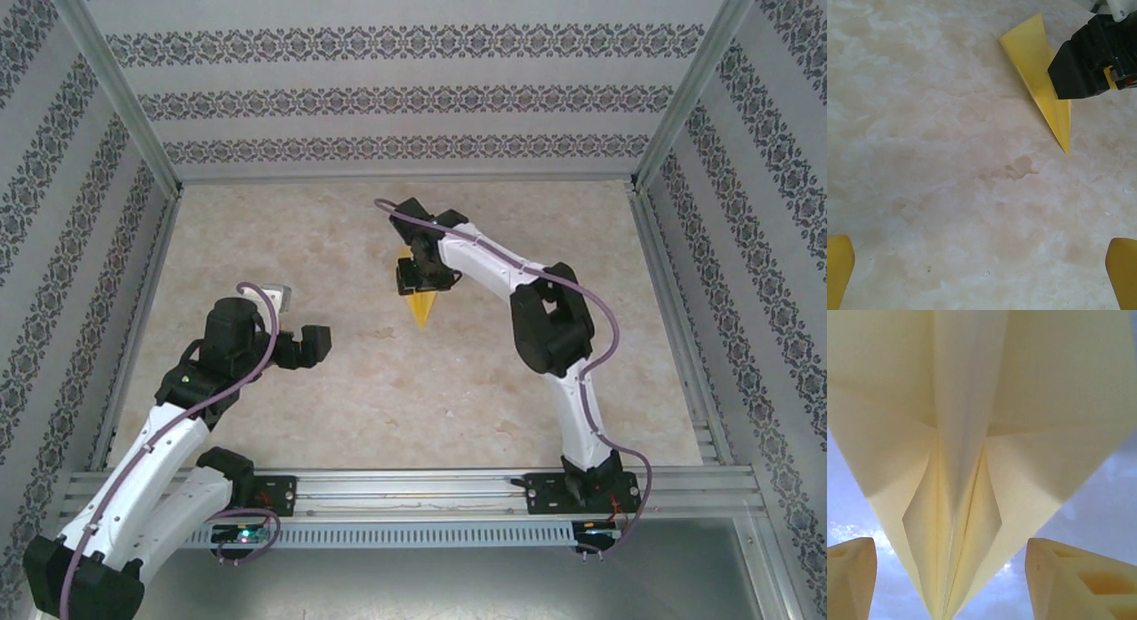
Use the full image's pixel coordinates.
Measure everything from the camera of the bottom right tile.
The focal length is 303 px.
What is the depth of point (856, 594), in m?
0.076
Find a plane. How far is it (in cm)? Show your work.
Location: (973, 404)
Endpoints: (833, 435), (1127, 435)
Size in pixels = 1127 - 833 = 294 px
Actual size ≈ 9.5 cm
Distance from the camera = focal length * actual size / size in pixels = 303 * 9.5 / 294 = 9.8 cm
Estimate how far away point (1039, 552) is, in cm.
8.1
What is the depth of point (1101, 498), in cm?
13.1
